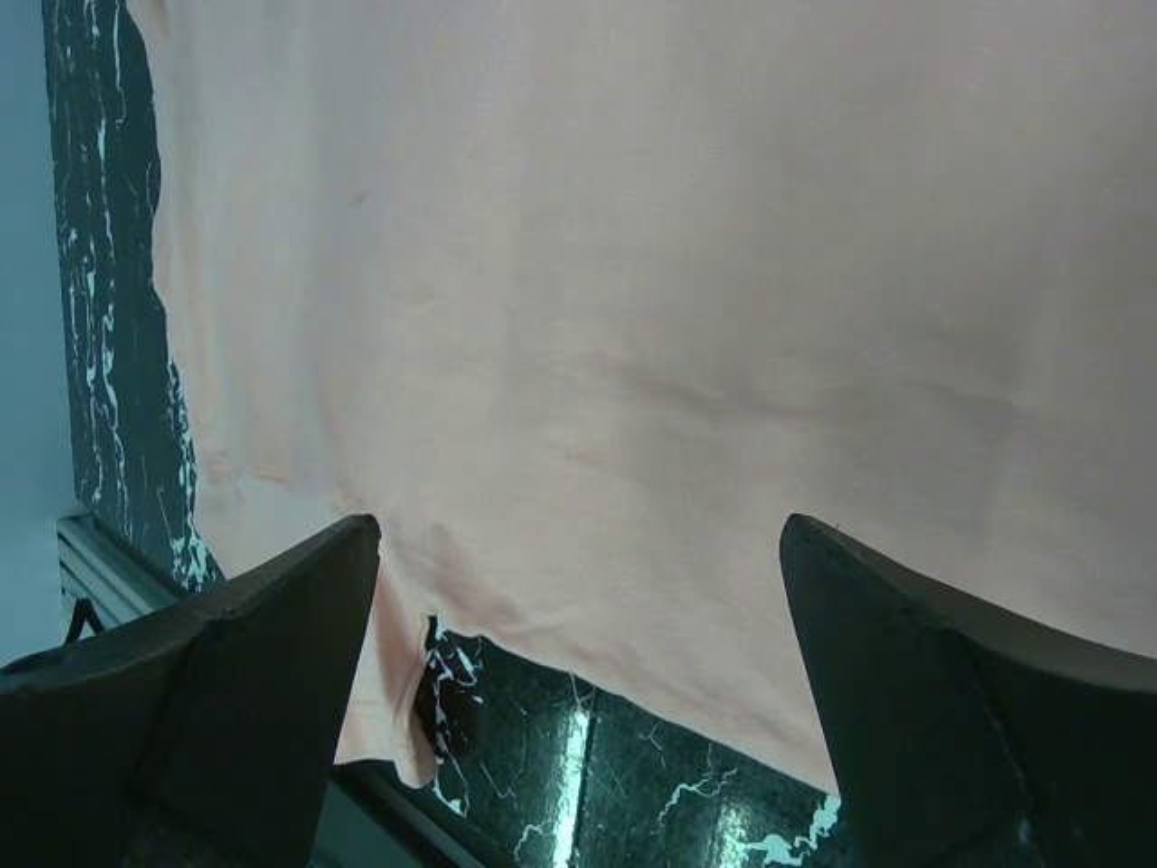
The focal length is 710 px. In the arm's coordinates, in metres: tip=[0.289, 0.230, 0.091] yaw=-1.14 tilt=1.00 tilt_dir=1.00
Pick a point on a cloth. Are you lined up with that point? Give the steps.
Cloth: at (588, 290)
Going straight down, the gripper lands at: (750, 489)
Offset right in the picture ~ -0.058 m
Offset up in the picture ~ 0.062 m
Picture right, in the arm's axes = (cos(yaw), sin(yaw)) = (cos(-1.14), sin(-1.14)) = (0.418, -0.909)
Picture up, in the arm's axes = (-sin(yaw), cos(yaw)) = (0.909, 0.418)
Move = offset right * picture right + offset up * picture up = -0.058 * (0.418, -0.909) + 0.062 * (0.909, 0.418) = (0.032, 0.079) m
Goal = tip + move = (0.289, 0.230) + (0.032, 0.079) = (0.321, 0.309) m
Length of the move = sqrt(0.032**2 + 0.079**2) = 0.085 m
Lined up (within 0.02 m)? 0.085 >= 0.02, so no
